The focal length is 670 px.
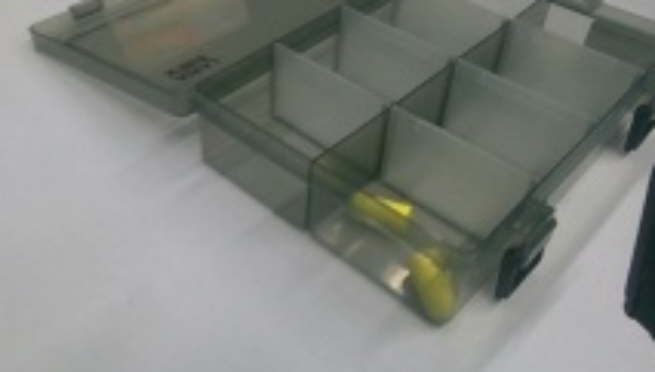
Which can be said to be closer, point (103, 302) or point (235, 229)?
point (103, 302)

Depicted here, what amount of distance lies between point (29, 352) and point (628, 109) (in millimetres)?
257

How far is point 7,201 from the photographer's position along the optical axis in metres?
0.269

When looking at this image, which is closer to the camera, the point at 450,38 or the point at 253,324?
the point at 253,324

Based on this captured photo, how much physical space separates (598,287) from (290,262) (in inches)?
4.59

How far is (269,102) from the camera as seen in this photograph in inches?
12.43

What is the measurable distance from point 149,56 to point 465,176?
0.182m

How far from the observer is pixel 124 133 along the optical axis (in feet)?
1.006

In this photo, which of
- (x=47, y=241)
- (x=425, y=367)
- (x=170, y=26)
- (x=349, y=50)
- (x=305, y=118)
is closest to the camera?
(x=425, y=367)

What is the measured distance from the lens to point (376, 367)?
234 mm

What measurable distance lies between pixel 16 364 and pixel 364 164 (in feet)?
0.493

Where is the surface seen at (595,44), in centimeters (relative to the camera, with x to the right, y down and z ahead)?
(13.6, -7.3, 35.7)

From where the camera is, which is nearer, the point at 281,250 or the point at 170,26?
the point at 281,250

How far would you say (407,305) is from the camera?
253mm

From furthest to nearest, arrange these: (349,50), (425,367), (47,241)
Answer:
(349,50), (47,241), (425,367)

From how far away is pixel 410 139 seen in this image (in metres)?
0.271

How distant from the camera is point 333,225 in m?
0.252

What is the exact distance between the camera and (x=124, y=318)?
235 mm

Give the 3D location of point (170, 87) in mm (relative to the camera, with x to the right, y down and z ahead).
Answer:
(-73, -46, 301)

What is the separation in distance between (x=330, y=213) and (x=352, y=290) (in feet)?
0.101

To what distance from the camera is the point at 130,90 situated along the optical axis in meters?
0.314

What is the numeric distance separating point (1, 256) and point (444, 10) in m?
0.241

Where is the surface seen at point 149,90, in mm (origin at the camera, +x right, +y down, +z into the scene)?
(-84, -45, 303)
